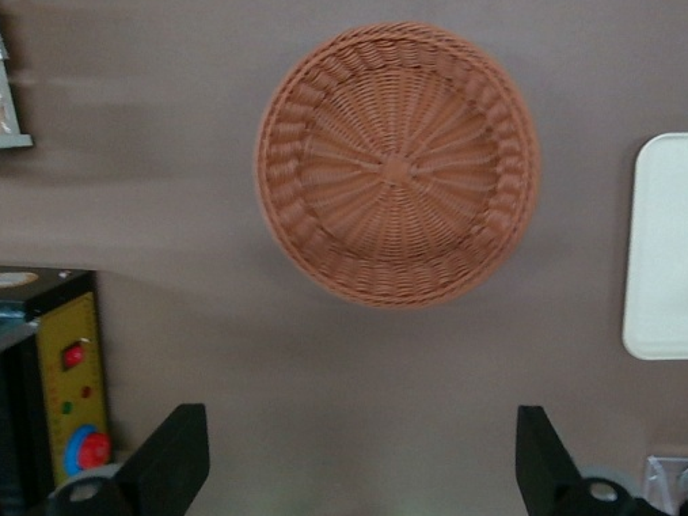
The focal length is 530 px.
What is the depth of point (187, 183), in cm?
60.6
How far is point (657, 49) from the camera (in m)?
0.558
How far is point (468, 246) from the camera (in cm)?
58.2
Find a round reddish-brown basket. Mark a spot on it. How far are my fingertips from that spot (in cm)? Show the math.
Where the fingertips would meet: at (366, 413), depth ≈ 16.3 cm
Round reddish-brown basket: at (396, 159), depth ≈ 58.2 cm
Ahead = object depth − fingertip depth = 58.2 − 16.3 = 41.9 cm
Right of the fingertips ≈ 0.3 cm
Down from the fingertips ≈ -14.6 cm
Straight-line distance = √(ahead² + right² + down²) = √(41.9² + 0.3² + (-14.6)²) = 44.4 cm
